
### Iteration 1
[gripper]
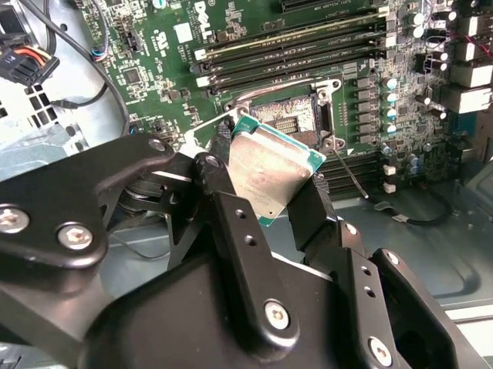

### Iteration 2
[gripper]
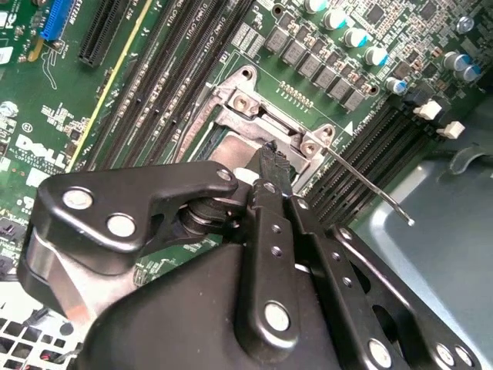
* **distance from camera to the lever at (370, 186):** 188 mm
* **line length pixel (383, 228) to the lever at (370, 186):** 30 mm
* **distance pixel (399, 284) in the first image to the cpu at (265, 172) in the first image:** 72 mm
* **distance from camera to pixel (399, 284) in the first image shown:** 102 mm
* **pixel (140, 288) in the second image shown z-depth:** 64 mm
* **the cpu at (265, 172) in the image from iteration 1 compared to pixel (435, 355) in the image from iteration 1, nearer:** pixel (435, 355) in the image from iteration 1
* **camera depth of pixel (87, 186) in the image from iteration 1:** 75 mm
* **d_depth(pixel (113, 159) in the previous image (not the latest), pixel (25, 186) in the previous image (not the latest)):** 22 mm
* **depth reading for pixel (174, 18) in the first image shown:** 237 mm
